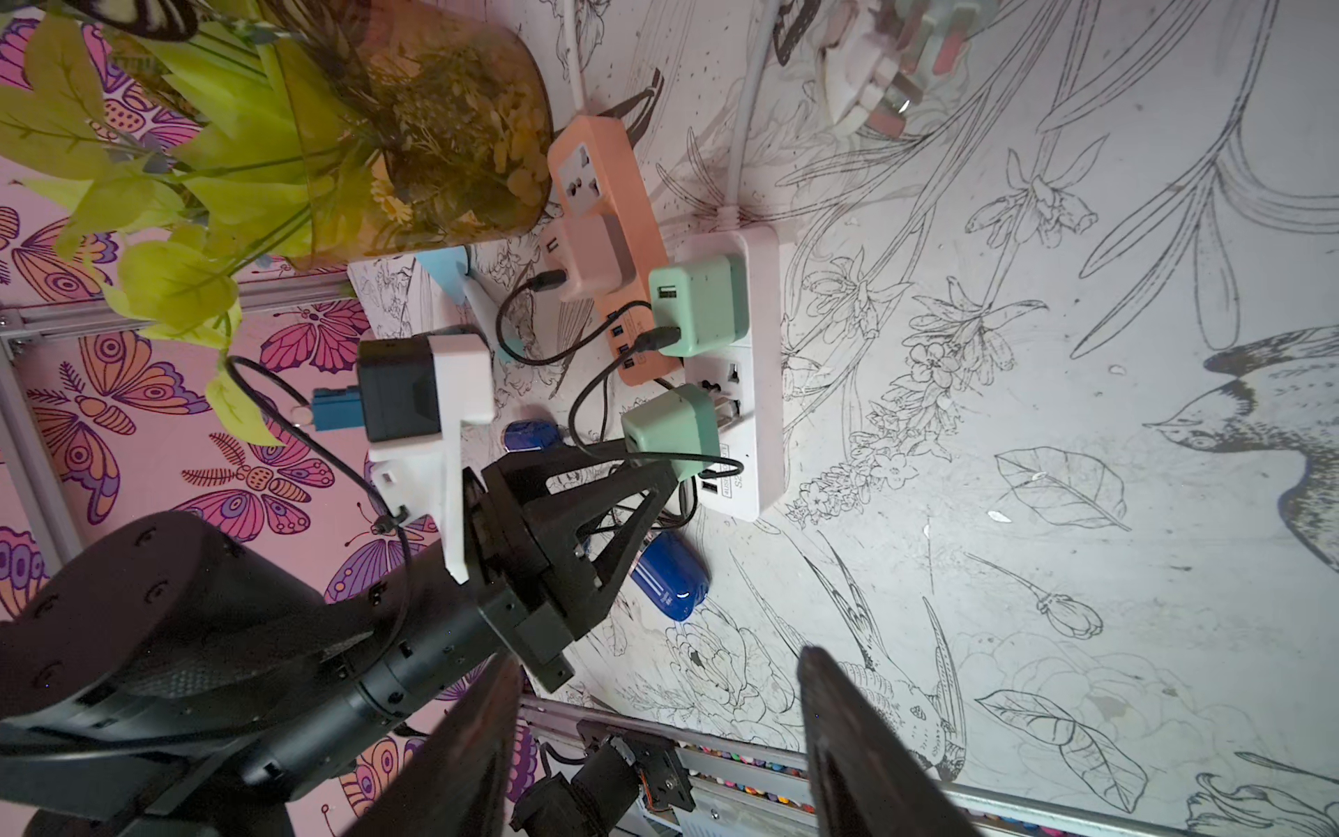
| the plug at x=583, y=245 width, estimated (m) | 0.049 |
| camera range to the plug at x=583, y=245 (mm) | 266 |
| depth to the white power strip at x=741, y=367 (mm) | 258 |
